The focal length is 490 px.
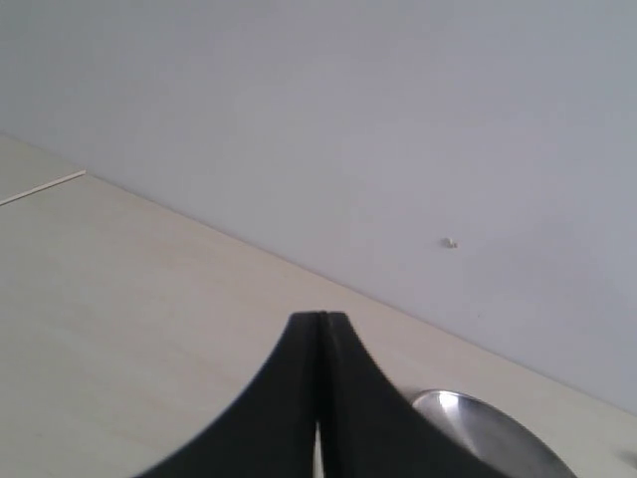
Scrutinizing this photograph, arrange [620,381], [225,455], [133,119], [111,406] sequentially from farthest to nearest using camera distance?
[620,381] > [133,119] > [111,406] > [225,455]

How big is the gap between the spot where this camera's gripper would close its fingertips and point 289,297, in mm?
519

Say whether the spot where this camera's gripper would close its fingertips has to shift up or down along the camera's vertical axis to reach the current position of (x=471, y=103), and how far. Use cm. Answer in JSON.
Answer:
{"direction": "up", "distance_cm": 17.5}

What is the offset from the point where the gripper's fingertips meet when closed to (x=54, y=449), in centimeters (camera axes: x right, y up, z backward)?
(-17.3, -12.0, -20.4)

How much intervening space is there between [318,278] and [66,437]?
1.417ft

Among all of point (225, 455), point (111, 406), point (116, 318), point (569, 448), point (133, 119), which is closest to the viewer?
point (225, 455)

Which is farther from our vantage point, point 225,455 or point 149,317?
point 149,317

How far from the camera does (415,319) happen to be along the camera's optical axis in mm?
732

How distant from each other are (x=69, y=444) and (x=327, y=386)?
31.6 centimetres

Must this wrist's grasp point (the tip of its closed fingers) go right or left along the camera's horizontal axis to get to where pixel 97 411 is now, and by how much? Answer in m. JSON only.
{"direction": "left", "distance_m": 0.163}

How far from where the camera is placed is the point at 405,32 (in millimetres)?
599

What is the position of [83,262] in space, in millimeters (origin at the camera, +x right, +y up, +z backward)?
(-247, -48, -522)

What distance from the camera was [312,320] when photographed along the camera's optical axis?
0.360 ft

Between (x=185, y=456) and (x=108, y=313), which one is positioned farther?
(x=108, y=313)

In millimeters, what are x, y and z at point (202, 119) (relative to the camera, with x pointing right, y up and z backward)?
(-155, 133, -666)

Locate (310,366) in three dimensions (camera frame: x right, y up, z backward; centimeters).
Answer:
(-0.1, -2.7, -8.9)

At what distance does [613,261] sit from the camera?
675 mm

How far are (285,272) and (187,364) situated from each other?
0.877 feet

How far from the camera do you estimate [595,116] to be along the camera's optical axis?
0.61 metres

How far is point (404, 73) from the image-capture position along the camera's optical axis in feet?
2.02

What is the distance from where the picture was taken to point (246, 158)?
679 millimetres

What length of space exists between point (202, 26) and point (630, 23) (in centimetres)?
51.0

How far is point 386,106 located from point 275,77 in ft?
0.49

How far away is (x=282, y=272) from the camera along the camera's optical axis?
0.69 m

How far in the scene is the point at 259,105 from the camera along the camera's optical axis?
651 millimetres

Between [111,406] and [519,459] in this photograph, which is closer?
[111,406]

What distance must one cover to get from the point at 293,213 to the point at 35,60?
0.40 meters
